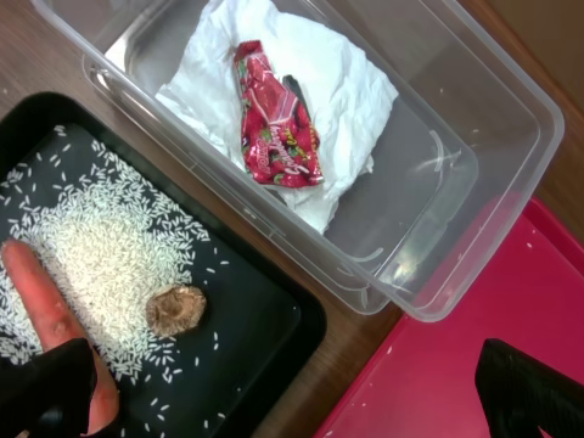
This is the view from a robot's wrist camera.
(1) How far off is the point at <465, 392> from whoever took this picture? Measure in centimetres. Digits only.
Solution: 37.1
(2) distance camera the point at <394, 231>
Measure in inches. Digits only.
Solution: 14.0
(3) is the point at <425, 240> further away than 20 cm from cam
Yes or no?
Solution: Yes.
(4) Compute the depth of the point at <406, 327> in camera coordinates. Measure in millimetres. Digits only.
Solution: 360
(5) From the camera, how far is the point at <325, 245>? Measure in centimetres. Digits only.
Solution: 24.9
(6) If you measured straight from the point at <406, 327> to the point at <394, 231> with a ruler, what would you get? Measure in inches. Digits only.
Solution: 3.5
